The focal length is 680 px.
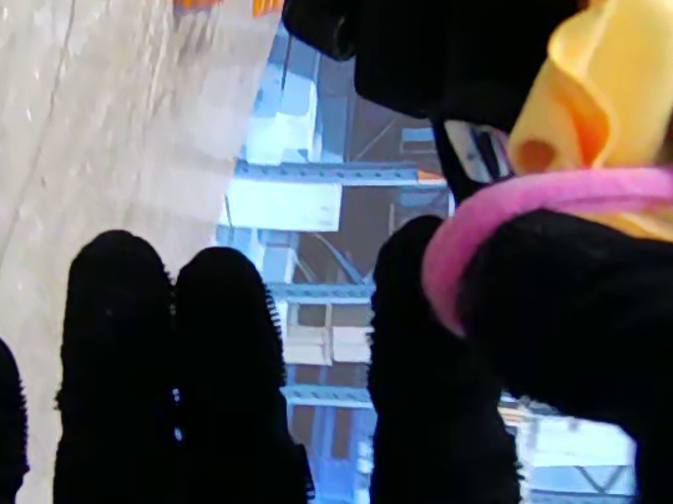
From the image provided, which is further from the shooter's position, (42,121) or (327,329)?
(327,329)

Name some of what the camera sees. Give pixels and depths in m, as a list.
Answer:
- yellow cloth (616, 45): 0.110 m

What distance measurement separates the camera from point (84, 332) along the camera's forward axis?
113 mm

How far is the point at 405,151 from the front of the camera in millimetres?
711

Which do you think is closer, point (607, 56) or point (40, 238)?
point (607, 56)

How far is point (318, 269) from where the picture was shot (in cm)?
62.7

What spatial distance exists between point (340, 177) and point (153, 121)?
11.60 inches

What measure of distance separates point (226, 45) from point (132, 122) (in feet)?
0.767

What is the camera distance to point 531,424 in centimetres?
53.6

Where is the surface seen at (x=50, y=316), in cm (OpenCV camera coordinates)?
(-13.5, 3.0, 30.7)

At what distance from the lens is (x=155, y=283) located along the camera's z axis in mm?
119

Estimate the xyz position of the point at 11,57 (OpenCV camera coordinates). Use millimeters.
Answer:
(-121, -72, 245)

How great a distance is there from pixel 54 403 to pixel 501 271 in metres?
0.300

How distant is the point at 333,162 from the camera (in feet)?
2.325

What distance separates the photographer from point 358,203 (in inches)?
26.46

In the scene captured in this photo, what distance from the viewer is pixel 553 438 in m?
0.529

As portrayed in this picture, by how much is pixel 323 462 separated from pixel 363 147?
1.114ft
